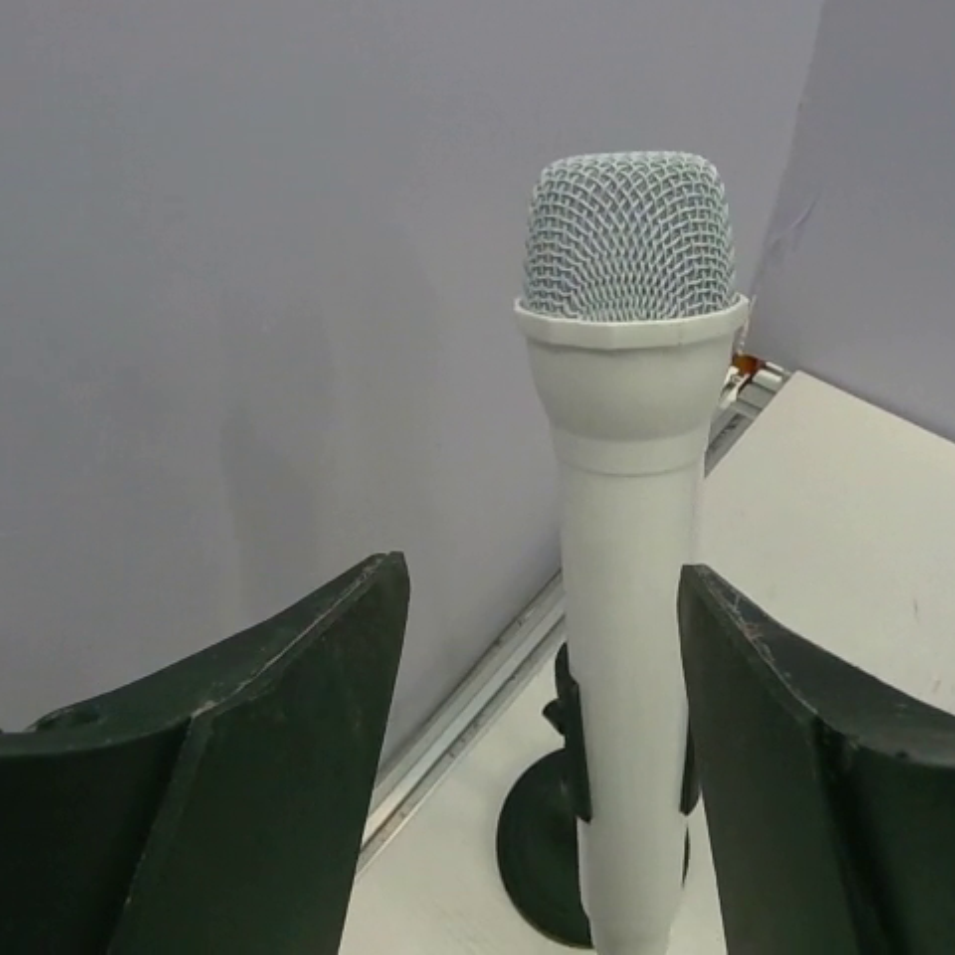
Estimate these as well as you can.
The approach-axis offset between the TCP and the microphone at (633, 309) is 40 millimeters.
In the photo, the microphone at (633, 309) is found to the right of the gripper.
